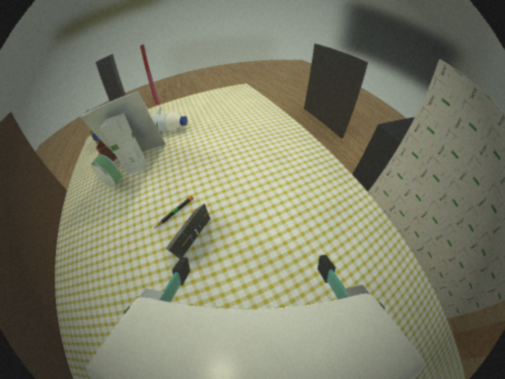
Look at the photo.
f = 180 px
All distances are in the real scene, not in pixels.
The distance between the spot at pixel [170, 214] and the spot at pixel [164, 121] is 290 mm.
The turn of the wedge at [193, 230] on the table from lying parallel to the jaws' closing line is 61 deg.
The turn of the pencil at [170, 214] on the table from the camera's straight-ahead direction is 42 deg.
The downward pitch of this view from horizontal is 53 deg.
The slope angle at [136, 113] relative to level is 72 deg.
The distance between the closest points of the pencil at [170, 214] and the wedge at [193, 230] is 19 mm.
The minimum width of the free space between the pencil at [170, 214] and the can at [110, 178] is 166 mm.
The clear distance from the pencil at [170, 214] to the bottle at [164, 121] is 243 mm.
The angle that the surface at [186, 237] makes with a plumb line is 1 deg.
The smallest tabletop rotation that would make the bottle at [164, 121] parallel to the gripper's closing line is 4 deg.
